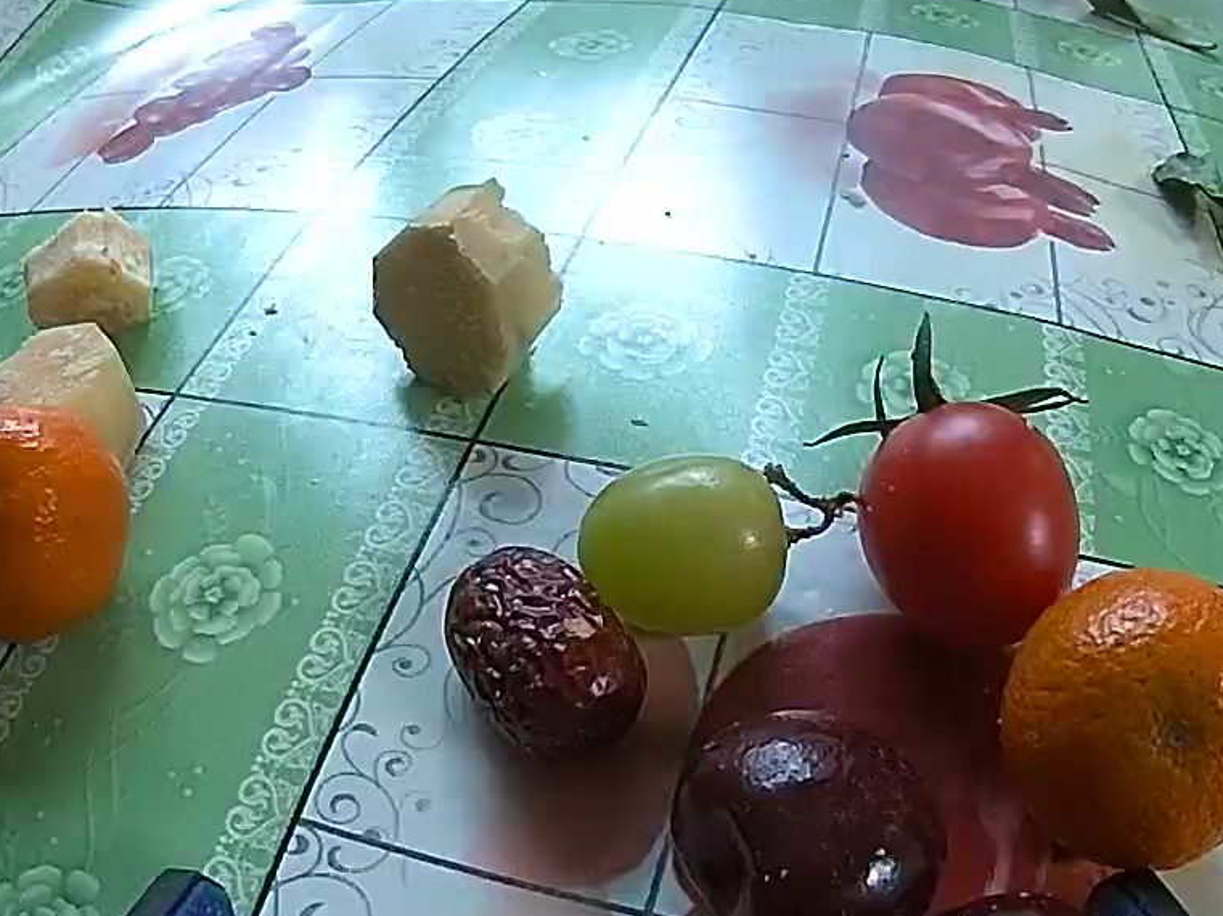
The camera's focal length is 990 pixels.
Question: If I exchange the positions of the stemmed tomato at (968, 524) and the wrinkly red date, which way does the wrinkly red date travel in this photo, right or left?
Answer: right

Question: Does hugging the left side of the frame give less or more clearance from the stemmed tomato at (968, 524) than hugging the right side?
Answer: more

